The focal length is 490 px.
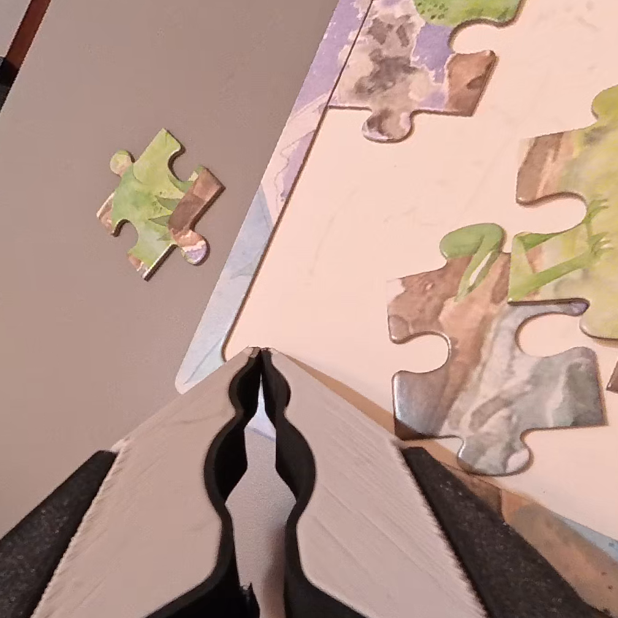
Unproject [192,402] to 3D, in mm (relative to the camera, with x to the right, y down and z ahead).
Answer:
(-26, 21, 105)

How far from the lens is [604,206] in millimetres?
130

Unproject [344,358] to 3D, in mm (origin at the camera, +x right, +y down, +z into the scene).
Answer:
(10, 16, 145)

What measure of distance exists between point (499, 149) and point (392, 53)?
0.169ft

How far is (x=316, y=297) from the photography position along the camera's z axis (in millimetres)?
157

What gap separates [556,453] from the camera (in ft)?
0.376

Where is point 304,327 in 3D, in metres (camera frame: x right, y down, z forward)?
(-0.002, 0.008, 0.155)

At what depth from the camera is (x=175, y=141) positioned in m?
0.207

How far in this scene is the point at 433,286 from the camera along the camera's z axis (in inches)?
5.57

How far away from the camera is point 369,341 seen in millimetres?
144

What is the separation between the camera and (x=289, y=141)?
0.596 feet

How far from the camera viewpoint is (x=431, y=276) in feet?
0.468

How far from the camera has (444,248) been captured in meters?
0.144
